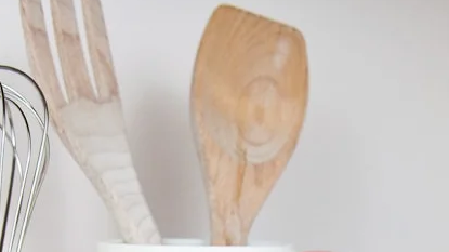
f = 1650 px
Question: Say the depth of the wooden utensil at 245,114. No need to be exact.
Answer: About 0.85 m from the camera.

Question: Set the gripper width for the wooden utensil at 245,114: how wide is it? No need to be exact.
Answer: I'd say 0.06 m.

